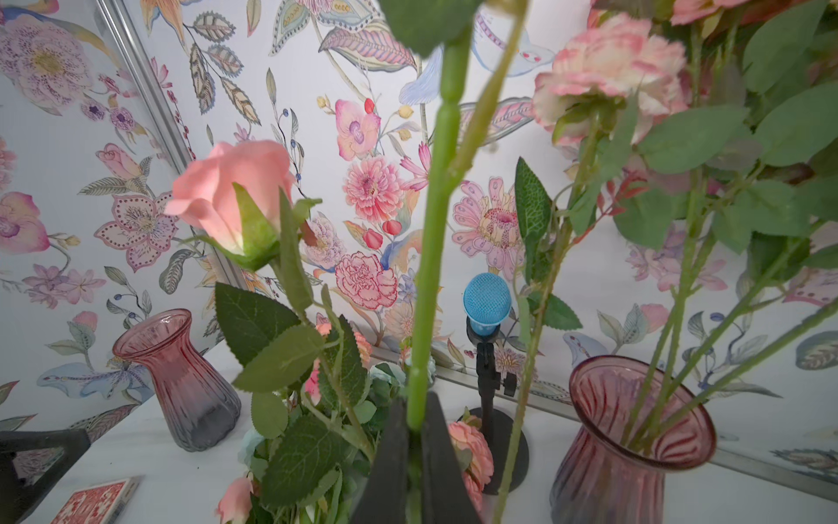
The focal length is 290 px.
teleop here, will the blue microphone at pixel (487, 299) fit between the pads at 11 cm open? Reply YES or NO.
YES.

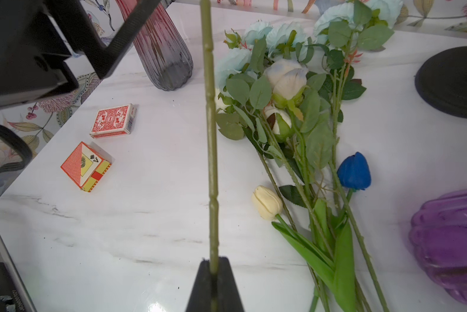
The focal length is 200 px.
teleop here, will the cream tulip bud at pixel (268, 202) fit between the pads at 3 cm open? Reply YES or NO.
NO.

